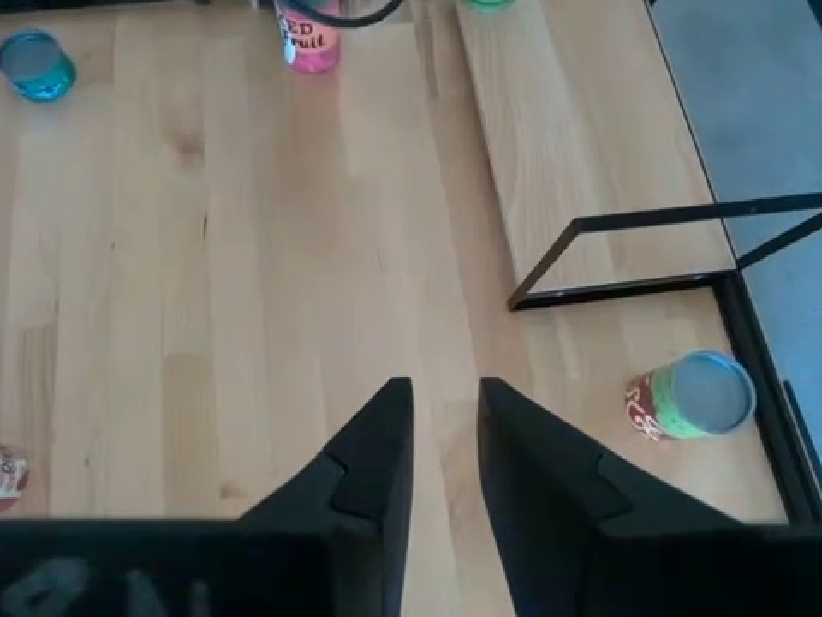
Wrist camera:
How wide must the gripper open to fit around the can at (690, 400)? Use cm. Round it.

6 cm

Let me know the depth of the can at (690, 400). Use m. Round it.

0.42 m

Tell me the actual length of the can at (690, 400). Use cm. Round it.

10 cm

